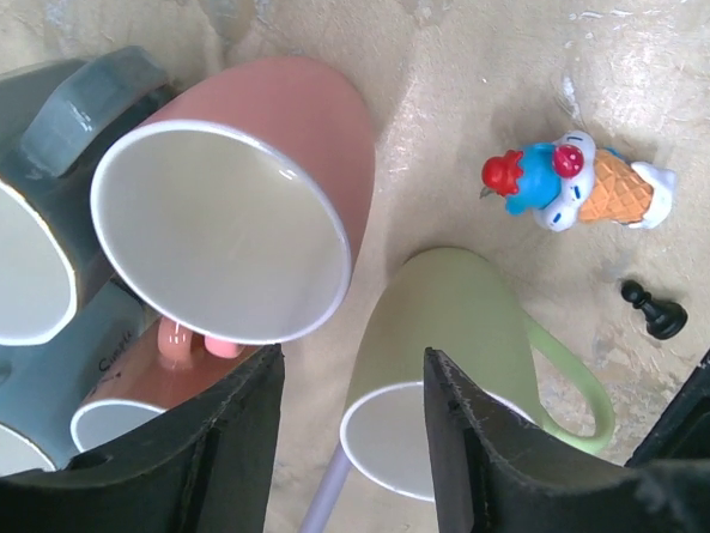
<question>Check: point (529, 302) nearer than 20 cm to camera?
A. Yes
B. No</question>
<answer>B</answer>
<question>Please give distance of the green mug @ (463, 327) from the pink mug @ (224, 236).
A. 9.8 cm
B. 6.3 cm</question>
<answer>A</answer>
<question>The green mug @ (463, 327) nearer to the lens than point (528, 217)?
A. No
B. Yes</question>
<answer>B</answer>
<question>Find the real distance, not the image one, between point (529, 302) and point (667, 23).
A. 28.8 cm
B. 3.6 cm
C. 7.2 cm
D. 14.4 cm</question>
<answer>D</answer>
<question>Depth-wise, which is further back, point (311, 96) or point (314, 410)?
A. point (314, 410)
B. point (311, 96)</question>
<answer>A</answer>
